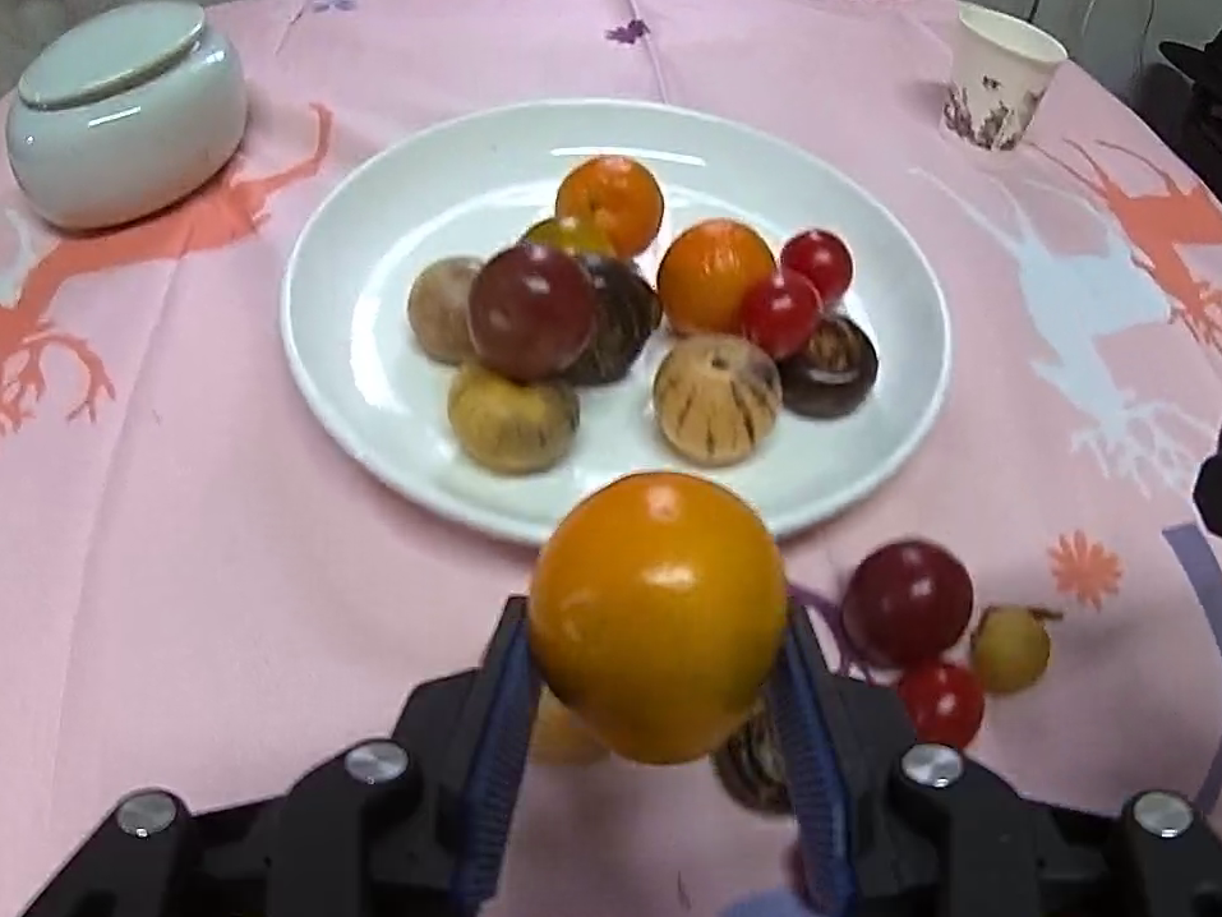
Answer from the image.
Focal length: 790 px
Q: I'd like the distance from the camera to the pale lidded jar. No need to be exact.
A: Depth: 29 cm.
Q: depth from camera for the red tomato
No need to be exact.
A: The camera is 20 cm from the red tomato.
Q: Which has the larger distance to the camera, the paper cup or the orange fruit at (658, 612)?
A: The farther one is the paper cup.
Q: Which of these is closer to the viewer: the small yellow fruit at (1010, 646) or the white plate?
A: The small yellow fruit is nearer.
Q: Would the orange fruit at (658, 612) go between two walls 5 cm apart?
A: yes
